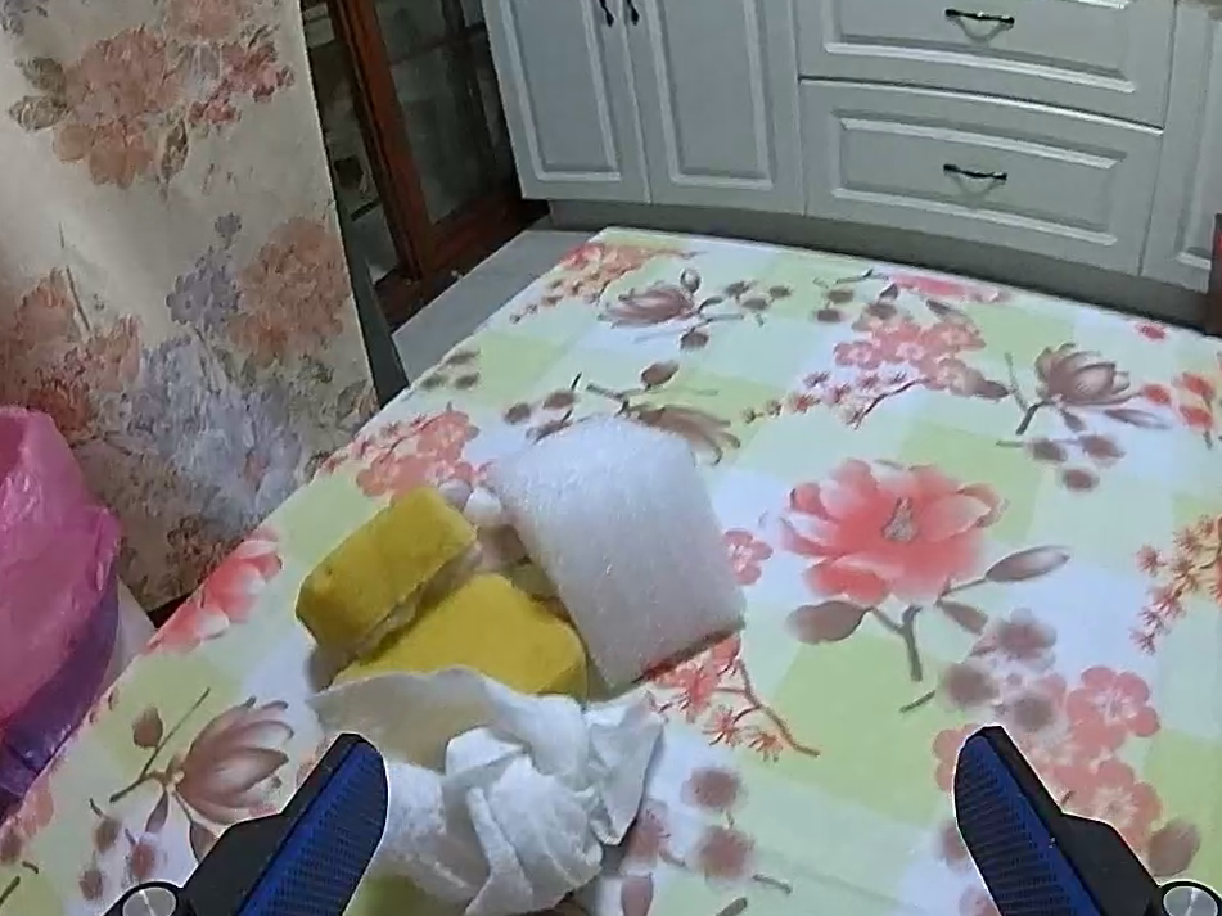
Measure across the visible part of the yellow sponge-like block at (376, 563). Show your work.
True size ≈ 2.9 cm
Opposite edges: (352, 534), (418, 612)
Size in the image = √((418 - 352)² + (612 - 534)²) = 102 px
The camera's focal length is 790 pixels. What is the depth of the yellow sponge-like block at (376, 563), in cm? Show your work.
Depth = focal length · true size / size in the image = 790 · 2.9 / 102 = 22.5 cm
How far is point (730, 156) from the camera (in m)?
1.582
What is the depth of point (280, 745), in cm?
23.5
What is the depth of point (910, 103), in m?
1.321
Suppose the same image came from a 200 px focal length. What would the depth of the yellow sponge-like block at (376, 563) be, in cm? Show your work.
Depth = focal length · true size / size in the image = 200 · 2.9 / 102 = 5.7 cm
